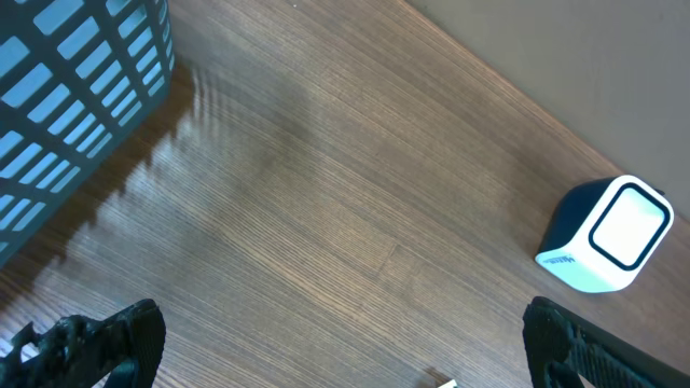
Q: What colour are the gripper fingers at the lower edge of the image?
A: Black
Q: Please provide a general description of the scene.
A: The view looks down on a brown wood-grain surface bordered by a plain, pale area at the upper right. Part of a slotted basket appears at the upper left, and a small box-like object with rounded corners rests on the right. Two gripper fingers extend into view from the lower edge.
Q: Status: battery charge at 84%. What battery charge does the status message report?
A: The status message reports a battery charge of 84%.
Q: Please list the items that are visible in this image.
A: The image shows a slotted plastic basket, a small box-like object with a pale square face, two gripper fingers, and a small white item partly visible at the bottom edge, all on or above a wood-grain surface.
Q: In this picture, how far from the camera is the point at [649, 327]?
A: 45.5cm
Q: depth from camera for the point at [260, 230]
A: 35.8cm
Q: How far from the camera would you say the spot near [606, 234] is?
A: 37.9cm
